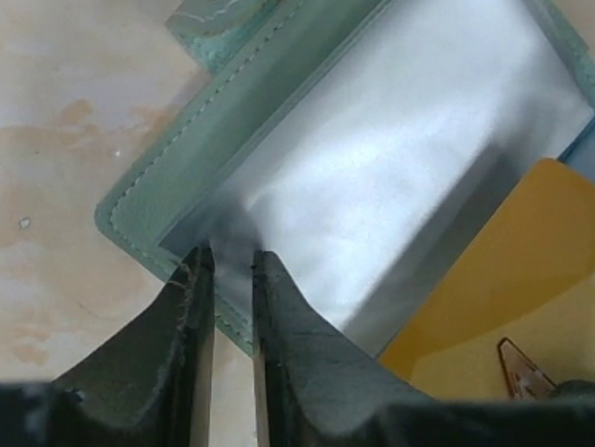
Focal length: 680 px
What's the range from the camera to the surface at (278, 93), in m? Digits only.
0.146
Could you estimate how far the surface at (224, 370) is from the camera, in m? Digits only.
0.161
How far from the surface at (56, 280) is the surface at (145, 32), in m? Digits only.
0.057
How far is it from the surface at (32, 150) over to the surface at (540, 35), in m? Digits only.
0.110
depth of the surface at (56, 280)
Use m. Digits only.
0.147
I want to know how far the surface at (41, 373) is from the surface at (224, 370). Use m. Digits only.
0.041
